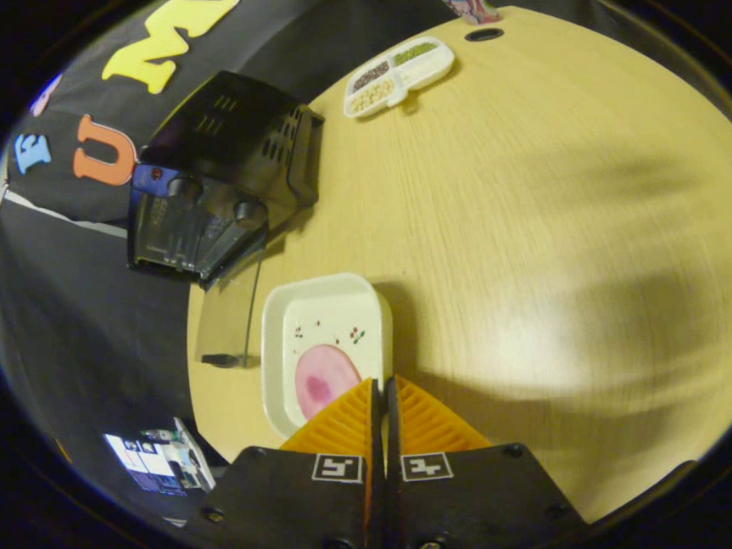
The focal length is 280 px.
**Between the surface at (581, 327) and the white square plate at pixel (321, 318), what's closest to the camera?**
The surface at (581, 327).

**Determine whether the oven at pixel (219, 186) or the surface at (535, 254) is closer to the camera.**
The surface at (535, 254).

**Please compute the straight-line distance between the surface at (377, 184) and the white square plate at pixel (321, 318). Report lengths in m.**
About 0.136 m.

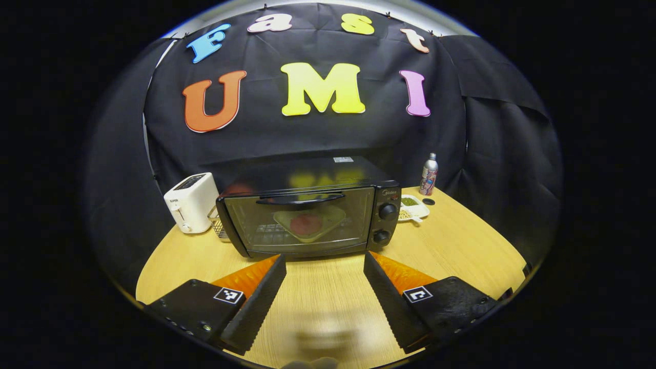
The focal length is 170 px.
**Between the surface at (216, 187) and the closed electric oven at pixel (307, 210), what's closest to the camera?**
The closed electric oven at pixel (307, 210).

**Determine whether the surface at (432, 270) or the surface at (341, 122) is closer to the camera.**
The surface at (432, 270).

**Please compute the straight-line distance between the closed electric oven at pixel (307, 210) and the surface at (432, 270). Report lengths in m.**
About 0.294 m.

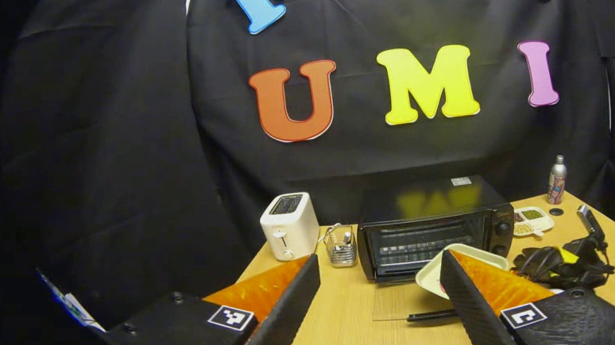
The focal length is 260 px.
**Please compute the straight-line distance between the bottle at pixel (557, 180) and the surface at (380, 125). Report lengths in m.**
About 0.594 m.

